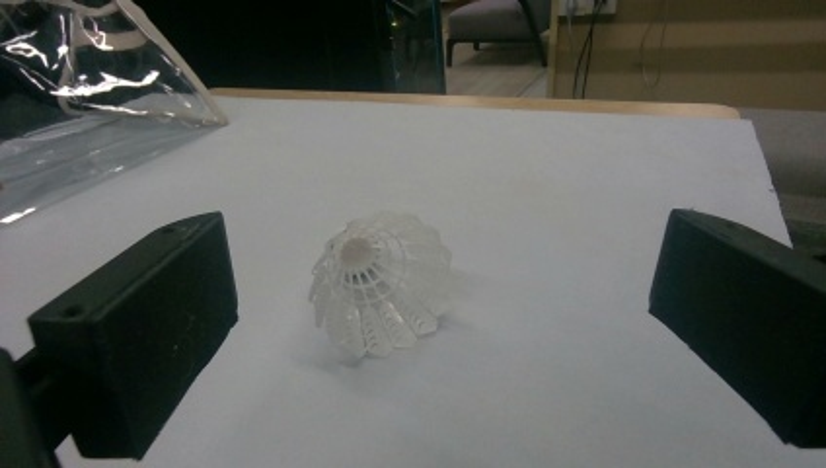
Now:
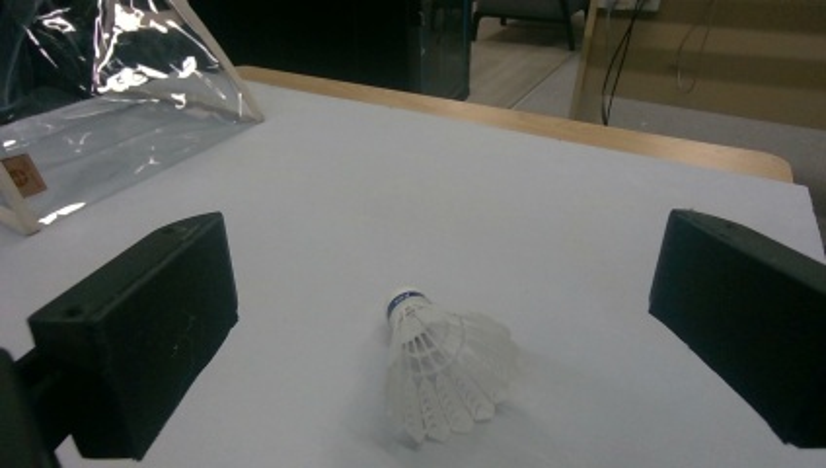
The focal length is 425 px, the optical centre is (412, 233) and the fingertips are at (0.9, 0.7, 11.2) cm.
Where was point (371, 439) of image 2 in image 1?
[311, 363]
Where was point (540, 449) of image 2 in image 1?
[483, 353]
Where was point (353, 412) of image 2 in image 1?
[295, 342]
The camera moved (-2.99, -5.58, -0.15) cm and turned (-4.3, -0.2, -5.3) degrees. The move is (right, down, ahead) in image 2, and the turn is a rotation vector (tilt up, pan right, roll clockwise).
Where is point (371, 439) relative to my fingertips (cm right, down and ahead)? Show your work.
Match in image 1: (311, 363)
Lens distortion: small
With the camera's turn undone = (311, 363) rotated by (4.3, 0.2, 5.3) degrees = (305, 319)
Disparity in y = 319 − 439 = -120 px
Pixels from centre = 319 − 233 = 86 px
Depth = (focal length × move down − pixels from centre × move ahead) / disparity = (425 × (-5.58) − 86 × (-0.15)) / (-120) = (-2371.5 − (-12.9)) / (-120) = -2358.6 / (-120) = 19.7 cm
Right of the camera = (x − centre x) × depth / focal length = (371 − 412) × 19.7 / 425 = -1.9 cm
Down from the camera = (y − centre y) × depth / focal length = (439 − 233) × 19.7 / 425 = 9.5 cm
Offset = (right, down, depth) − fingertips = (-1.9, 9.5, 19.7) − (0.9, 0.7, 11.2) = (-2.8, 8.8, 8.5) cm
Is that point where the fingertips would close? no
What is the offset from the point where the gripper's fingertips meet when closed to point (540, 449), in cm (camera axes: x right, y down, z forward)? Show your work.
Match in image 1: (483, 353)
Lens distortion: small
With the camera's turn undone = (483, 353) rotated by (4.3, 0.2, 5.3) degrees = (473, 325)
Disparity in y = 325 − 449 = -124 px
Pixels from centre = 325 − 233 = 92 px
Depth = (focal length × move down − pixels from centre × move ahead) / disparity = (425 × (-5.58) − 92 × (-0.15)) / (-124) = (-2371.5 − (-13.8)) / (-124) = -2357.7 / (-124) = 19.0 cm
Right of the camera = (x − centre x) × depth / focal length = (540 − 412) × 19.0 / 425 = 5.7 cm
Down from the camera = (y − centre y) × depth / focal length = (449 − 233) × 19.0 / 425 = 9.7 cm
Offset = (right, down, depth) − fingertips = (5.7, 9.7, 19.0) − (0.9, 0.7, 11.2) = (4.8, 9.0, 7.8) cm
Is that point where the fingertips would close? no
